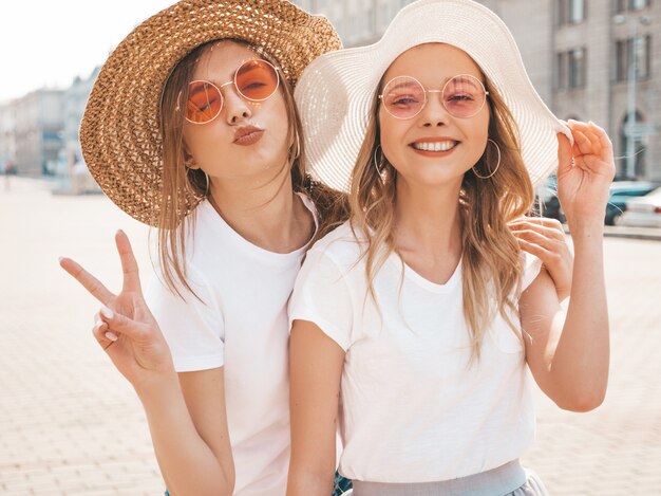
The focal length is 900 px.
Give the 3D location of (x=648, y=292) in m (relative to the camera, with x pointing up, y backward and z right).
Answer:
(-0.65, -13.12, 4.65)

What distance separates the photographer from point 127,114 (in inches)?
101

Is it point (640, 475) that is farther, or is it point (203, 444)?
point (640, 475)

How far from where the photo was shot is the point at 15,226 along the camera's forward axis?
2881 centimetres

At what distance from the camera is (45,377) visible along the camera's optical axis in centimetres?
820

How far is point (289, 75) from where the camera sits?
267 centimetres

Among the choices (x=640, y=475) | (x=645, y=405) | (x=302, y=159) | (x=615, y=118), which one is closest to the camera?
(x=302, y=159)

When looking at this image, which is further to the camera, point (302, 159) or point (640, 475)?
point (640, 475)

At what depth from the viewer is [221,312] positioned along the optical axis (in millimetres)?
2250

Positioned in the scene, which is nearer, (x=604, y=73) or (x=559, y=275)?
(x=559, y=275)

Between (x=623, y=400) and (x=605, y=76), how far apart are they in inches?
1463

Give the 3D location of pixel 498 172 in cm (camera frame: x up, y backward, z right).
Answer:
(21, -254, 47)

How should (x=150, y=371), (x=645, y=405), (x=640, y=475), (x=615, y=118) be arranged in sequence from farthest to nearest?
(x=615, y=118) → (x=645, y=405) → (x=640, y=475) → (x=150, y=371)

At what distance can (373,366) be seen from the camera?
213cm

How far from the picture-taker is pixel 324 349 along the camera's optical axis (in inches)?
83.8

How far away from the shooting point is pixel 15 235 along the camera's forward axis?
25.0 m

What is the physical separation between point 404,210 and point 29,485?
3945mm

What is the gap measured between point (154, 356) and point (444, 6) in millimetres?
1136

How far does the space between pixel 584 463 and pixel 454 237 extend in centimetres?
396

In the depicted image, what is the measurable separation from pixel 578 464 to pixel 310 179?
3.84 meters

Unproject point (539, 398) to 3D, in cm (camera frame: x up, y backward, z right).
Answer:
(-124, -741, 172)

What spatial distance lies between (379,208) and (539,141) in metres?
0.57

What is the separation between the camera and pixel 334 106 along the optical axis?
2.65m
